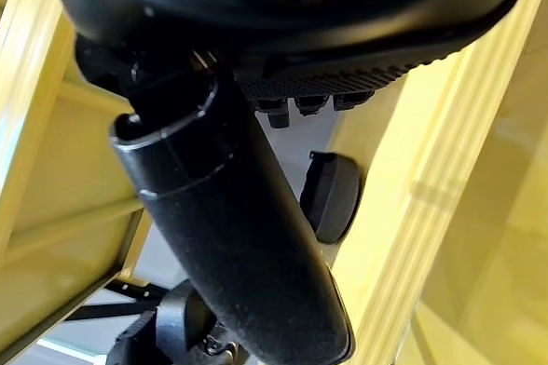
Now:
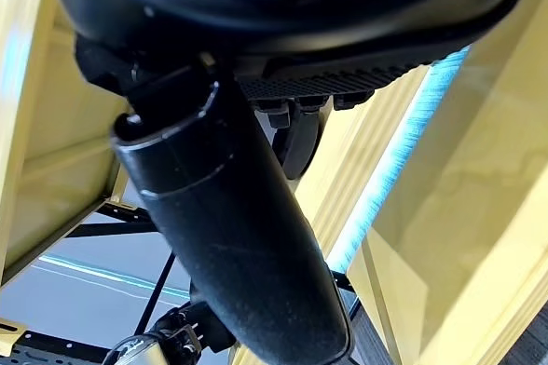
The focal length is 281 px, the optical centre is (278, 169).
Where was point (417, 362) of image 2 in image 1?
out of view
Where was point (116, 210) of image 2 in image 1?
[125, 287]
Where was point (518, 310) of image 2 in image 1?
out of view
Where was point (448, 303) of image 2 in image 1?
out of view
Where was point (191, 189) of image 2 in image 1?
on the gripper
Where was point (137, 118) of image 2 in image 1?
on the gripper
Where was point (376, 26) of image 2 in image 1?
on the gripper
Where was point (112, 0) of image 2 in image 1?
on the gripper
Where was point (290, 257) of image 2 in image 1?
on the gripper
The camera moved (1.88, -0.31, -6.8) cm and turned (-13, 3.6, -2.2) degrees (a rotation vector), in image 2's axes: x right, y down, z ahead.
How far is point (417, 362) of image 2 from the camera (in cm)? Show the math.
Match in image 1: out of view, so can't triangulate
Depth by eye ~ 56.0 cm
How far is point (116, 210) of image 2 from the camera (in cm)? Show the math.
Match in image 1: (125, 287)
Lens distortion: small
Corrected for the turn = (125, 287) rotated by (13, -3.6, 2.2) degrees = (109, 214)
Parallax in x = 109 - 116 = -7 px, too small to triangulate
Depth by eye ~ 79.8 cm
